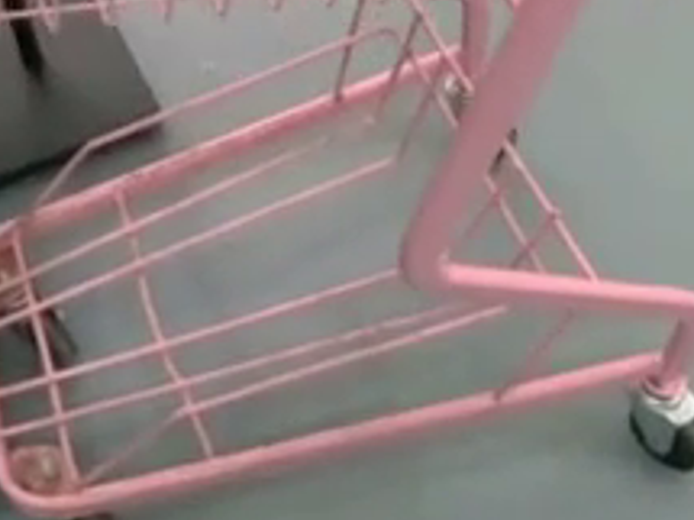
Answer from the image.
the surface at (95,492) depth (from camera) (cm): 85.8
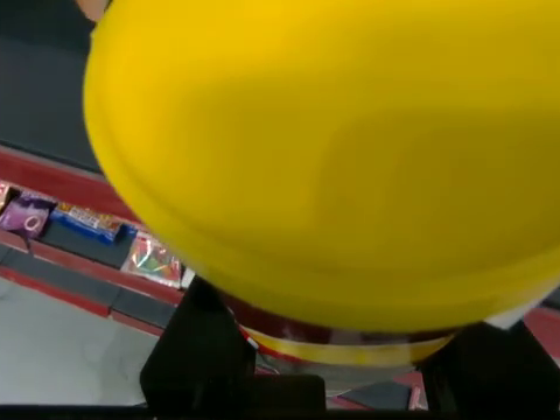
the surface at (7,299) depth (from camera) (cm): 128.5
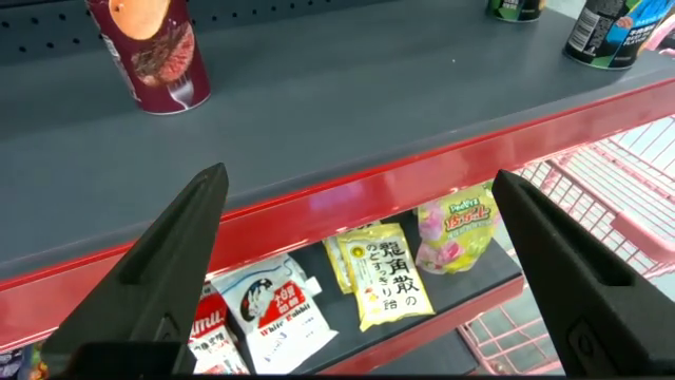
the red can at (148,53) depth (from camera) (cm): 25.5
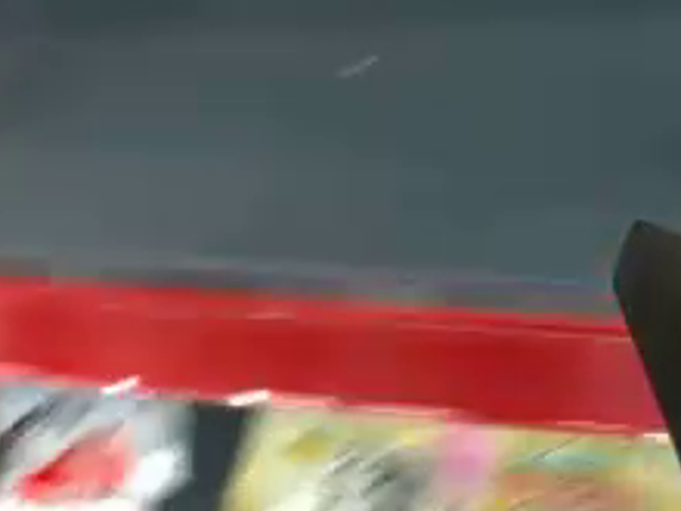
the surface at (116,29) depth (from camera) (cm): 42.1
